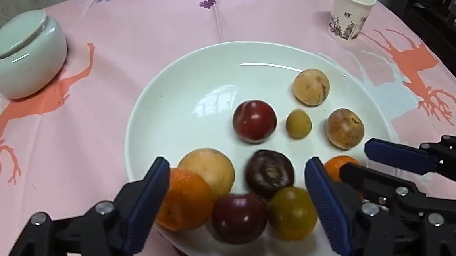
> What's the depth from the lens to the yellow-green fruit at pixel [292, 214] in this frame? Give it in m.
0.153 meters
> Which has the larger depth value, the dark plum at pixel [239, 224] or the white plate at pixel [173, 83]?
the white plate
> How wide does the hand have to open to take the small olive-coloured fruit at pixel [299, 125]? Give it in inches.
1.0 inches
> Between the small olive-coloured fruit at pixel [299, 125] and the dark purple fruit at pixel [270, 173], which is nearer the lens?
the dark purple fruit
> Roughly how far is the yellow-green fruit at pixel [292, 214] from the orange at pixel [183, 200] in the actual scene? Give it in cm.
7.5 centimeters
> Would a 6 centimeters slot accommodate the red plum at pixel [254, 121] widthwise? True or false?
true
